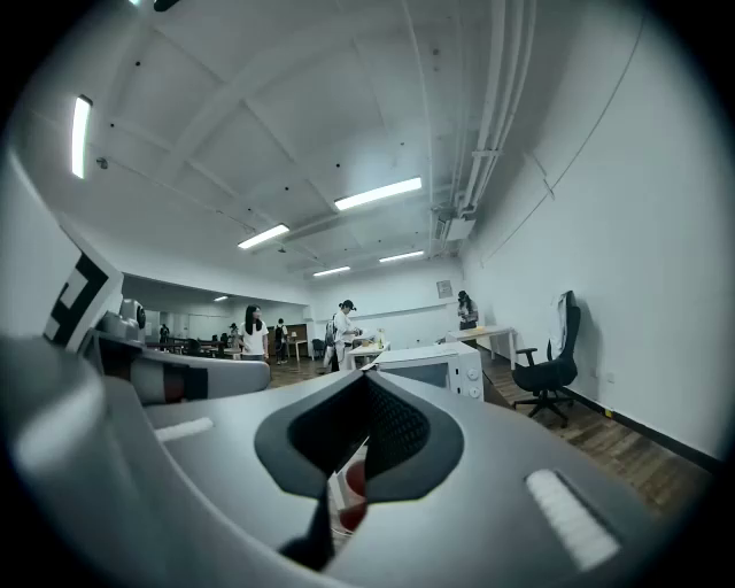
Which is closest to the camera between the point at (451, 153) and the point at (484, 264)?
point at (451, 153)

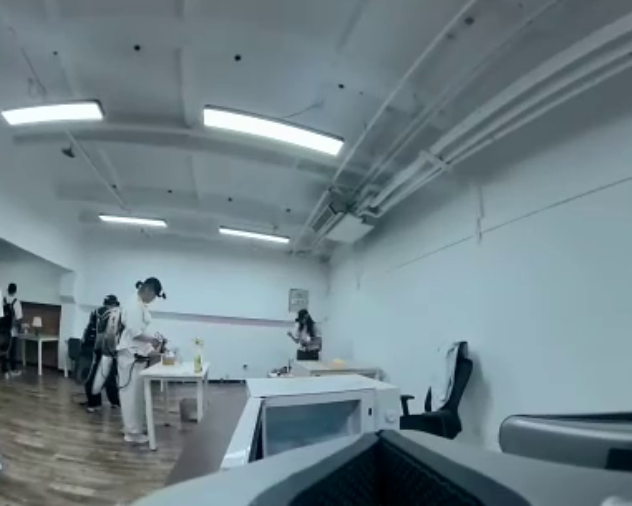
Which is closest to the camera between the point at (597, 297) and the point at (262, 244)?
point at (597, 297)

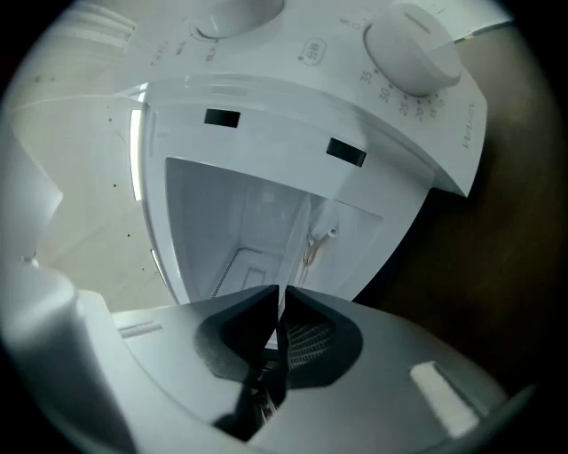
Which is closest to the camera between the point at (215, 289) and the point at (186, 176)?
point at (186, 176)

